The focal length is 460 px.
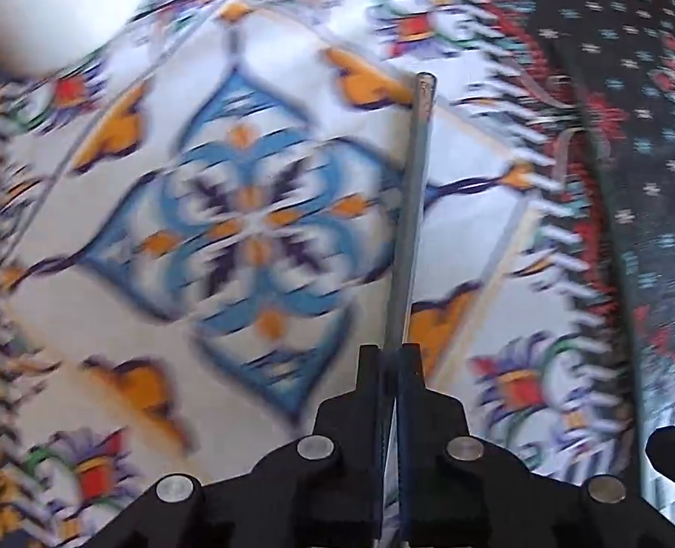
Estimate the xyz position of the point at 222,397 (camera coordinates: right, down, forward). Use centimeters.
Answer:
(-3.4, 3.6, 12.8)

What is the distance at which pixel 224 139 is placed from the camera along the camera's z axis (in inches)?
5.67

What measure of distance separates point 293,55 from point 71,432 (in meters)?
0.151

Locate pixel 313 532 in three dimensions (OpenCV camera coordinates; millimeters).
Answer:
(-5, 46, 71)

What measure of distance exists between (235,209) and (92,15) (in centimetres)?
9.8

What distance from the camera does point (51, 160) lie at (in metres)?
0.138

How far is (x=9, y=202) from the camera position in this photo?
135 millimetres

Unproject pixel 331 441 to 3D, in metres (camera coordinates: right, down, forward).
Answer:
(-0.002, 0.032, 0.083)

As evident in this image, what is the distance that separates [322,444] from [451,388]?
62 millimetres

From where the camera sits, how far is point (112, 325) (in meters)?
0.129

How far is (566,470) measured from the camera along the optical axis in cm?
12.7

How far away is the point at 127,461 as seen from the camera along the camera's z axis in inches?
4.77

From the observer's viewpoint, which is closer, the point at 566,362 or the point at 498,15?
the point at 566,362

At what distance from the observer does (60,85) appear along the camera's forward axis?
5.71 inches

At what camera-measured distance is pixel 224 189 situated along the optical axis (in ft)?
0.460

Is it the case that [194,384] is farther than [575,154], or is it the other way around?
[575,154]

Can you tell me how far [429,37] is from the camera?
0.158 meters

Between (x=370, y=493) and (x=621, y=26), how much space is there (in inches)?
9.23

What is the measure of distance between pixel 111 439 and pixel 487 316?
0.125m

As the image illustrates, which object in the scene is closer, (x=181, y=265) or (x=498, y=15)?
(x=181, y=265)

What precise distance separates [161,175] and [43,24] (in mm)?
78
